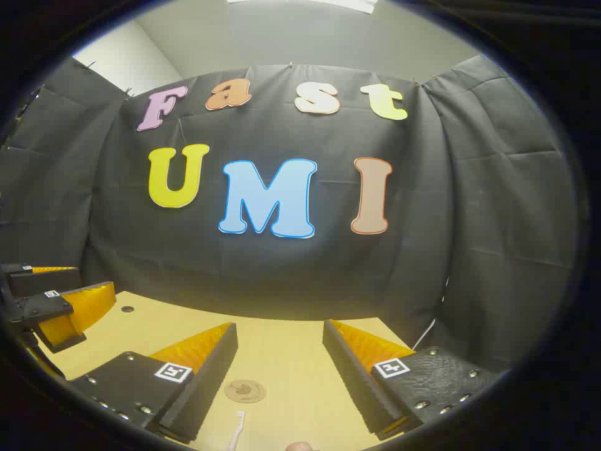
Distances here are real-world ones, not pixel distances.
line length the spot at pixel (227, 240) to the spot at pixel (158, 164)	51.1 centimeters.
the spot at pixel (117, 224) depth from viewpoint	65.7 centimeters.
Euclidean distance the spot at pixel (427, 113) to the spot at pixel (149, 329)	149.0 centimeters.
